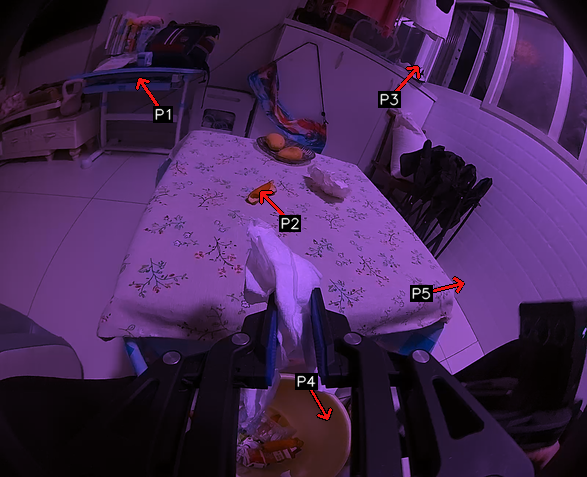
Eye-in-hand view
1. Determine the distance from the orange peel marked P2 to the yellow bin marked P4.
From the orange peel marked P2 to the yellow bin marked P4 it is 41.5 cm.
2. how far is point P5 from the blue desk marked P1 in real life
Straight-line distance, the blue desk marked P1 to point P5: 204.9 cm.
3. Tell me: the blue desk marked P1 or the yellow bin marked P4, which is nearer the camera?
Comparing the blue desk marked P1 with the yellow bin marked P4, the nearer to the camera is the yellow bin.
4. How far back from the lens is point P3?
The depth of point P3 is 127.1 cm.
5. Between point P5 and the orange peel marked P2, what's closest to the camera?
Point P5 and the orange peel marked P2 differ in depth, and the closer of them is the orange peel marked P2.
